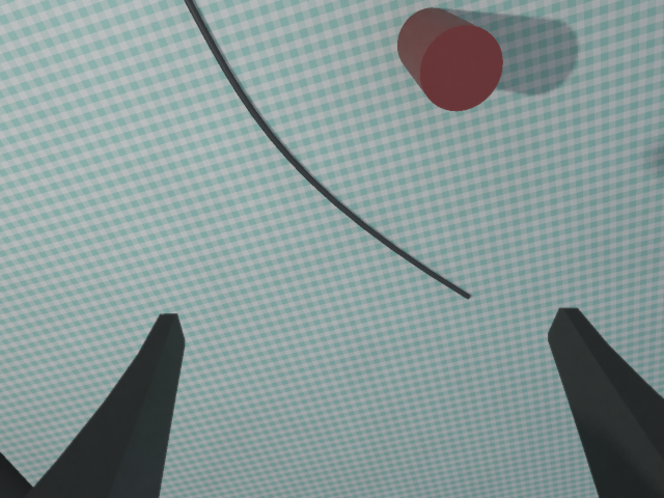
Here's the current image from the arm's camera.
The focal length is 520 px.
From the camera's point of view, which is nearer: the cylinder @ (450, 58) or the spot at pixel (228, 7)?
The cylinder @ (450, 58).
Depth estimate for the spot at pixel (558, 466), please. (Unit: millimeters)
Roughly 554 mm.
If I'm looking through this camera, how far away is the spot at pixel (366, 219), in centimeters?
Roughly 40 cm.
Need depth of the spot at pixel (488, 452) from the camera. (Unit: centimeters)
Roughly 54 cm.
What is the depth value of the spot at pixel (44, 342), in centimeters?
Roughly 45 cm.
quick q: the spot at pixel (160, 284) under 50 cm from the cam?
Yes.
